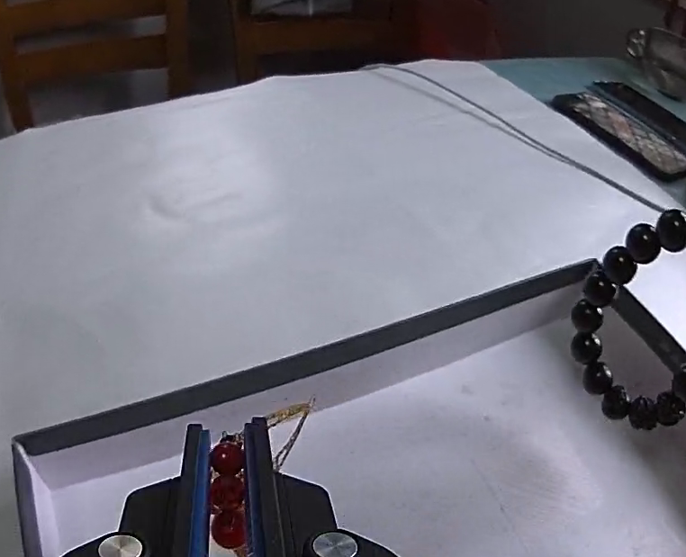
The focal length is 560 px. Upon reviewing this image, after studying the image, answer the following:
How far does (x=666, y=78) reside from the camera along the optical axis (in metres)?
0.67

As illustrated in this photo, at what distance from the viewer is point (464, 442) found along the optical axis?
0.24 meters

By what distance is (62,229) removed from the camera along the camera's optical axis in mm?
325

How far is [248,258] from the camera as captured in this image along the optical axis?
1.043 feet

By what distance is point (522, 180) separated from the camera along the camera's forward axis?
0.42 meters

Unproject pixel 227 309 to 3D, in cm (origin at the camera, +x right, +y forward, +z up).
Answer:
(-6.0, 28.5, -1.6)

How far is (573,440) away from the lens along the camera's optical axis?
241 millimetres

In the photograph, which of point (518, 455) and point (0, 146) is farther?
point (0, 146)

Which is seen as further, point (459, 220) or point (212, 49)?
point (212, 49)

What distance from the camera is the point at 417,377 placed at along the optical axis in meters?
0.26

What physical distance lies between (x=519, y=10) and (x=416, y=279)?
1052 mm

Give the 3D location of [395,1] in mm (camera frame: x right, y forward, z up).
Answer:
(137, 1098, 597)

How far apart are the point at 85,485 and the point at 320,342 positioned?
0.13m

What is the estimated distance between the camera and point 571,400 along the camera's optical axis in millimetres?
259

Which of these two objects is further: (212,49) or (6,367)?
(212,49)

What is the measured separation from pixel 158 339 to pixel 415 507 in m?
0.15

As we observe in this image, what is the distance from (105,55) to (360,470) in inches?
40.68
